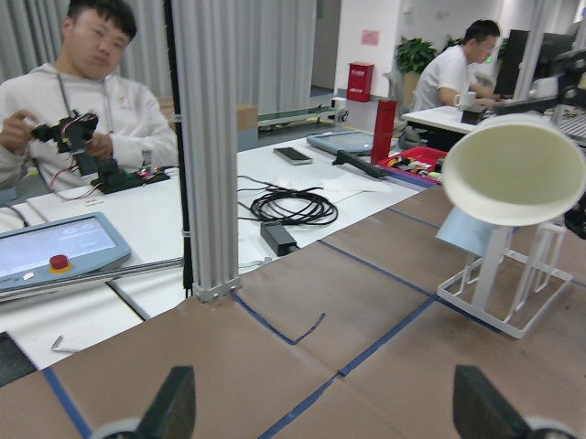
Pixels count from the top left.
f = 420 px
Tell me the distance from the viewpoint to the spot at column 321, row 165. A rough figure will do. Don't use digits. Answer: one hundred forty-three centimetres
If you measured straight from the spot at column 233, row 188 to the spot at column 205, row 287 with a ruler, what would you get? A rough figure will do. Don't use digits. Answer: fourteen centimetres
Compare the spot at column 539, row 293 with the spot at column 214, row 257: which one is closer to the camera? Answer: the spot at column 214, row 257
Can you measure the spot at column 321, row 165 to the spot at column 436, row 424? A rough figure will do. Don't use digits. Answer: one hundred six centimetres
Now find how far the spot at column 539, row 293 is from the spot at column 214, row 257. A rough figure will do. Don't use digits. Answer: fifty-three centimetres
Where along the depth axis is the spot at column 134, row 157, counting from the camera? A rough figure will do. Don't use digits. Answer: one hundred forty centimetres
